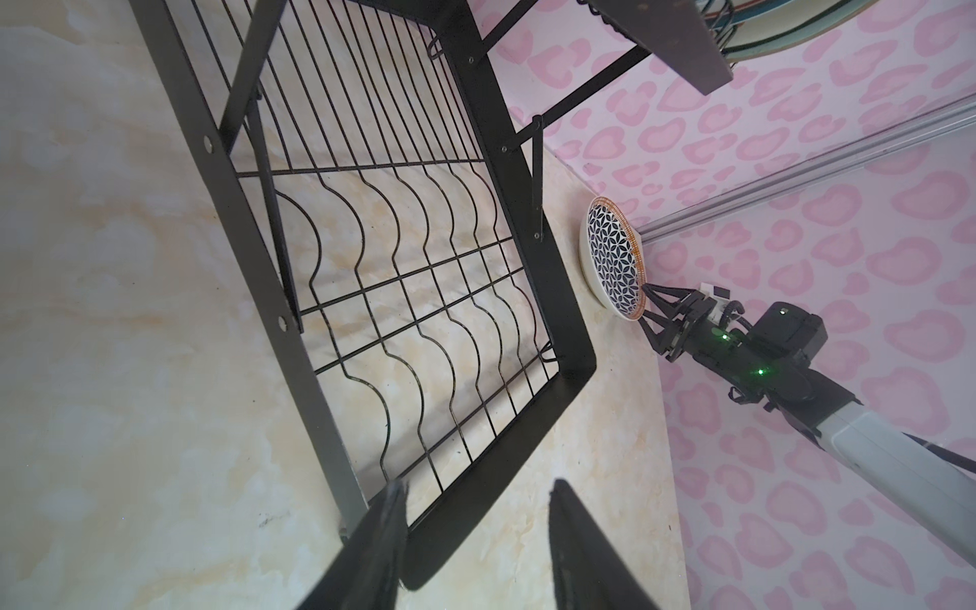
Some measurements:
What's the depth of the dish rack seen at x=408, y=282 in this frame?
About 0.29 m
Is the gripper to the left of the dish rack seen at x=408, y=282 in the image? True or false?
False
